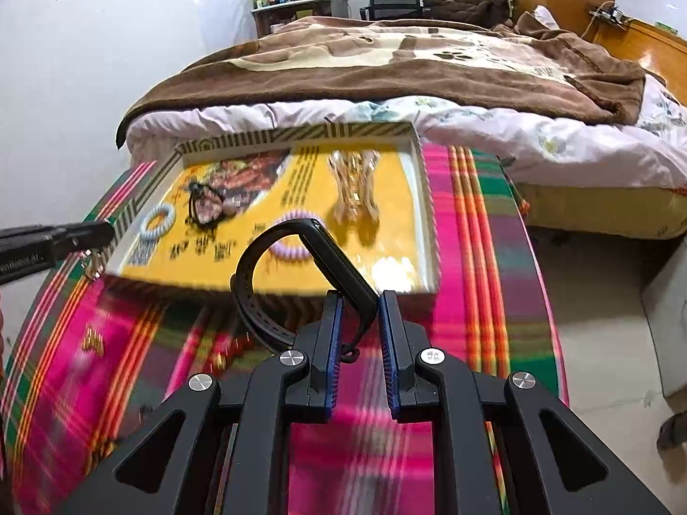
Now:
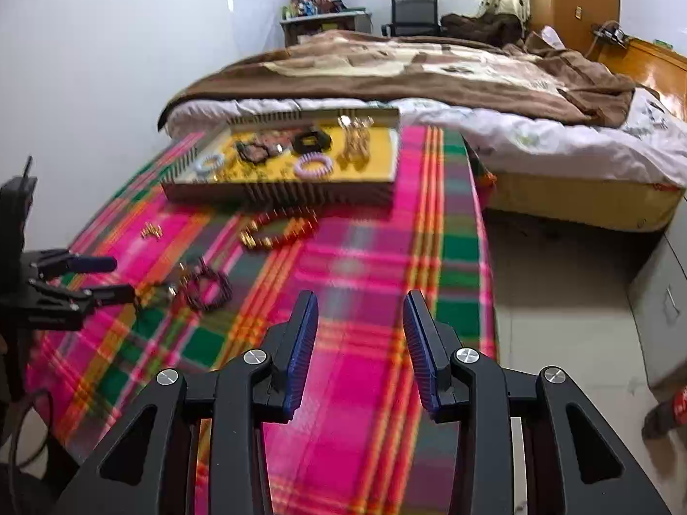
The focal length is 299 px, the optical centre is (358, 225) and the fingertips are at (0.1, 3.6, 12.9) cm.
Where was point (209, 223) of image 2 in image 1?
[158, 340]
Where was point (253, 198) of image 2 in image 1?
[211, 300]
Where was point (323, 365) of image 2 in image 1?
out of view
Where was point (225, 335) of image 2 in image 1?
out of view
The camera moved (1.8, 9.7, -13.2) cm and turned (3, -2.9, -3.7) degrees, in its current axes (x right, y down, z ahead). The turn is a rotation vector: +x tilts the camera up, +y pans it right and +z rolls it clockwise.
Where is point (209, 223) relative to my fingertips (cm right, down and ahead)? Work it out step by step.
Same point in image 1: (158, 340)
Lens distortion: too large to triangulate
Depth by eye ≈ 32.7 cm
Right of the camera ≈ -17.9 cm
Down from the camera ≈ -0.2 cm
From the fingertips = (right, down, depth) - fingertips = (-17.9, -0.2, 32.7) - (0.1, 3.6, 12.9) = (-18.0, -3.8, 19.8) cm
Would closing now pinch that exact spot? no
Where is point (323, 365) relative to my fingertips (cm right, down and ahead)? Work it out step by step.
Same point in image 1: out of view, so can't triangulate
Depth by eye ≈ 19.5 cm
Right of the camera ≈ -2.5 cm
Down from the camera ≈ 10.0 cm
From the fingertips = (right, down, depth) - fingertips = (-2.5, 10.0, 19.5) - (0.1, 3.6, 12.9) = (-2.6, 6.4, 6.6) cm
Would closing now pinch that exact spot? no
